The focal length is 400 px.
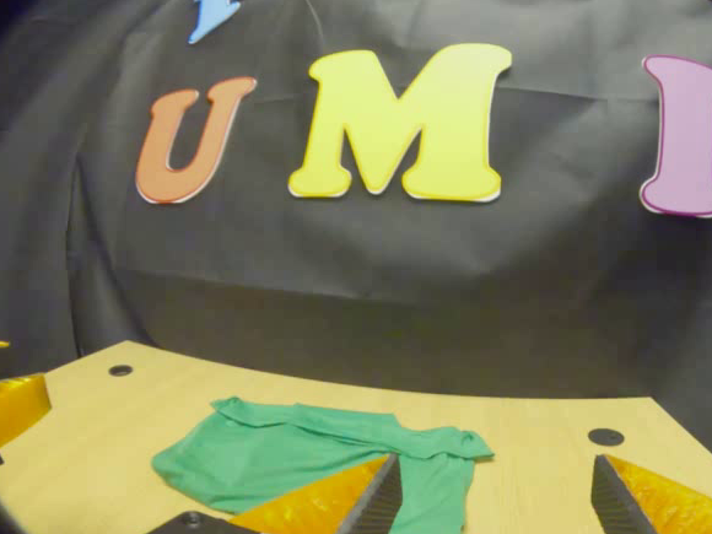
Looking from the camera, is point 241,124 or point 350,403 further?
point 241,124

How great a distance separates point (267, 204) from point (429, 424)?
489mm

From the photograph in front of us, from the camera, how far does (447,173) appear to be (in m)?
0.57

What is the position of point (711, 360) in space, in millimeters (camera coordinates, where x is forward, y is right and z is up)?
(419, 556, -173)

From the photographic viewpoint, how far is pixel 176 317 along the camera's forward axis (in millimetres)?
759

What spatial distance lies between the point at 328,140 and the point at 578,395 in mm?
661

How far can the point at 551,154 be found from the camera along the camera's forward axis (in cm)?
51.2

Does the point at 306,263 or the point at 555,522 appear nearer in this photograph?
the point at 555,522

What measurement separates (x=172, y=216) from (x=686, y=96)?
97.6cm

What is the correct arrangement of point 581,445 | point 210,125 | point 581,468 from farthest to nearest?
point 210,125 > point 581,445 > point 581,468

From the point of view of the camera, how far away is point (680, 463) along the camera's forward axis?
1.004 feet

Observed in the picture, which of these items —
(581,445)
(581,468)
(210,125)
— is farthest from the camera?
(210,125)

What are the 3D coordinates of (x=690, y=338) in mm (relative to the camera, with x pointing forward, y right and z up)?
(442, 517, -128)

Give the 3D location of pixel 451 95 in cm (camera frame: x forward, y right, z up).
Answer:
(57.7, 13.2, 32.2)

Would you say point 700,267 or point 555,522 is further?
point 700,267

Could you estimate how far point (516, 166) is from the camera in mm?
535

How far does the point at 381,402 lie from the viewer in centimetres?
60.5

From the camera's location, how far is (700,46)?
0.39 meters

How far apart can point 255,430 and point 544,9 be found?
36.03 inches

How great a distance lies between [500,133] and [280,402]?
23.36 inches

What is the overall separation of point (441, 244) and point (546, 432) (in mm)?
352

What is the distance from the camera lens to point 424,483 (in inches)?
14.54

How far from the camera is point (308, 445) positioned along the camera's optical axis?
0.46m
